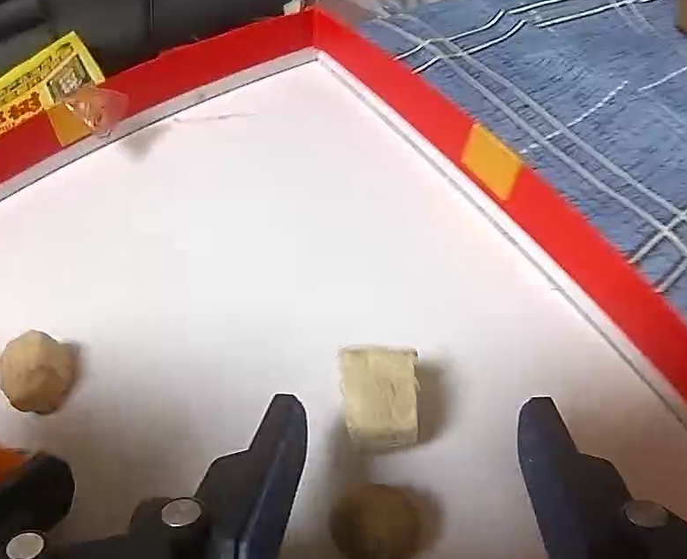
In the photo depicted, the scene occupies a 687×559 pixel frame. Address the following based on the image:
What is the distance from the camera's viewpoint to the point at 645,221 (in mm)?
193

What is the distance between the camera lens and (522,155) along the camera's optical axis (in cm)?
21.9

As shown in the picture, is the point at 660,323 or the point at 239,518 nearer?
the point at 239,518

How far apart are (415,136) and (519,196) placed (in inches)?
2.17

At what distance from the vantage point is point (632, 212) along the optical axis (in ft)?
0.64

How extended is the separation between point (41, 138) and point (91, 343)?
10.2 centimetres

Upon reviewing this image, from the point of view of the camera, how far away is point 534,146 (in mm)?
222

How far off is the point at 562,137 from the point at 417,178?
3.02 inches

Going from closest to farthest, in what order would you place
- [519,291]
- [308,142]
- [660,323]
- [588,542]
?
[588,542] < [660,323] < [519,291] < [308,142]

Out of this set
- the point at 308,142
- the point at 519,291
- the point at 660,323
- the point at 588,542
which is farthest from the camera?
the point at 308,142

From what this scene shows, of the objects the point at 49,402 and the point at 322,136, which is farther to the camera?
the point at 322,136

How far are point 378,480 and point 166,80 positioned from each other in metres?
0.19

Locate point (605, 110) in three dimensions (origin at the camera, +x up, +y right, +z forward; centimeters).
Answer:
(8.3, 12.5, 23.2)

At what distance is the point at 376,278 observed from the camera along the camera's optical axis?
0.18m

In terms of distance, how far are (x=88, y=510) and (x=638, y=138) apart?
0.26 metres

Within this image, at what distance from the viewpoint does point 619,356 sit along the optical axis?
6.15 inches

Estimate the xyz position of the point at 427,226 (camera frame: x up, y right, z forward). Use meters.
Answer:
(0.019, 0.029, 0.189)

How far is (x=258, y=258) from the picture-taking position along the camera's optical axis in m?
0.18

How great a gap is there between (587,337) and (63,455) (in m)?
0.17

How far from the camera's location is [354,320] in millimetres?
169

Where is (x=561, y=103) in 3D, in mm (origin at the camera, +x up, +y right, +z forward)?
(86, 104, 238)

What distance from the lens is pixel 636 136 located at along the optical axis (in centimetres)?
22.1

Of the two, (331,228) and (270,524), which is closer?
(270,524)
